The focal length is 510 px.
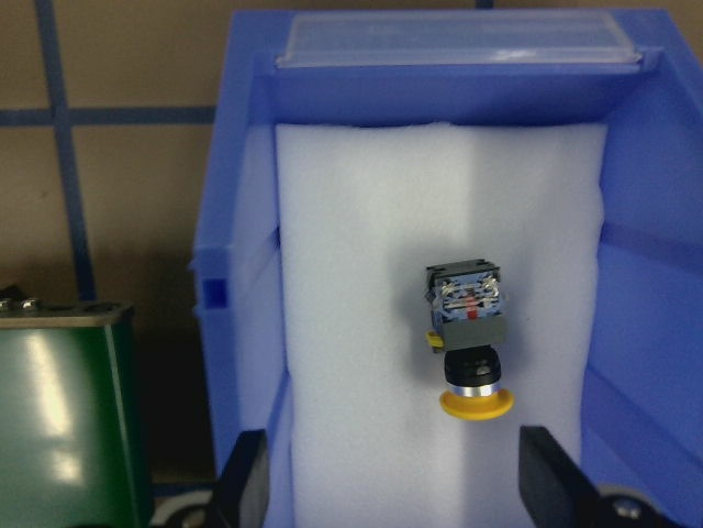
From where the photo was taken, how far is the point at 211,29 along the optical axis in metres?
0.276

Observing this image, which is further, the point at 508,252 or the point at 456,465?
the point at 456,465

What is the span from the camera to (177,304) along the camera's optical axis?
0.309 metres

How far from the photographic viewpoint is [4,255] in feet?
0.987

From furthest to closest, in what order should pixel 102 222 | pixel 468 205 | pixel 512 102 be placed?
1. pixel 102 222
2. pixel 468 205
3. pixel 512 102

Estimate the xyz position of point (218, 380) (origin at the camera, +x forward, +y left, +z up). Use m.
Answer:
(0.174, 0.046, -0.039)

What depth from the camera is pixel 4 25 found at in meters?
0.273

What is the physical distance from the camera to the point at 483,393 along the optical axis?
0.849 feet

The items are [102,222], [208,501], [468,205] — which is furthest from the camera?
[102,222]

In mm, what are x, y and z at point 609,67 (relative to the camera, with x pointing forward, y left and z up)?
(226, -113, 87)

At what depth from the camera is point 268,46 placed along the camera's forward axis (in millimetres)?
219

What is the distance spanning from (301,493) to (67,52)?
0.922 ft

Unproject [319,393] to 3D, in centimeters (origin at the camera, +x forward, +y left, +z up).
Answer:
(28.9, 2.0, -7.3)

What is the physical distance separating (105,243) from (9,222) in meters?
0.057

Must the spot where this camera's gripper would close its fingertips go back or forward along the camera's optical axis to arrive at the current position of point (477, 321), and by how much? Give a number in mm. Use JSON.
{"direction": "forward", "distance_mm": 93}

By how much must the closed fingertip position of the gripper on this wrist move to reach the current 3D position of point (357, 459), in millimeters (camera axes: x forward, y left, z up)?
(138, 10, -56)

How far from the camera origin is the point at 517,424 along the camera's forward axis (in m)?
0.299

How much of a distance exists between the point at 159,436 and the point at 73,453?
0.076 meters

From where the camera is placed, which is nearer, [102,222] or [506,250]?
[506,250]

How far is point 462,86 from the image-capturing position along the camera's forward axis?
23.4 cm

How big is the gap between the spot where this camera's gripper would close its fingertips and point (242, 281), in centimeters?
7.5

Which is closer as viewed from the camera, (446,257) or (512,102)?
(512,102)

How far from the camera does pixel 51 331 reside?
0.238 m

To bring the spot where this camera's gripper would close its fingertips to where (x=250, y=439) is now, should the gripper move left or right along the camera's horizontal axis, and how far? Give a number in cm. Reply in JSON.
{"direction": "left", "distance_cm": 4.1}

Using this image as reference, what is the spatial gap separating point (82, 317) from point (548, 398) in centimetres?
25.1

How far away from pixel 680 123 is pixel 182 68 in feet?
0.804

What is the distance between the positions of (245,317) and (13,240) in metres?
0.201
